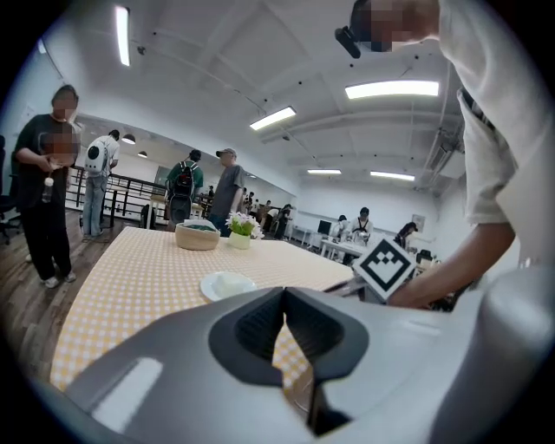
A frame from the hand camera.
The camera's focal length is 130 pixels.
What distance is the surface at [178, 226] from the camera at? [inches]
18.4 inches
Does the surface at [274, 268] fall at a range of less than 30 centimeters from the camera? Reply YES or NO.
NO
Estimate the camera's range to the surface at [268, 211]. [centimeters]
545.9 centimeters
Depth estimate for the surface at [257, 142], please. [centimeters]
391.4 centimeters
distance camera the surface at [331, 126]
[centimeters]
254.3 centimeters
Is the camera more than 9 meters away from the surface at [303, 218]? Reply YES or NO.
NO
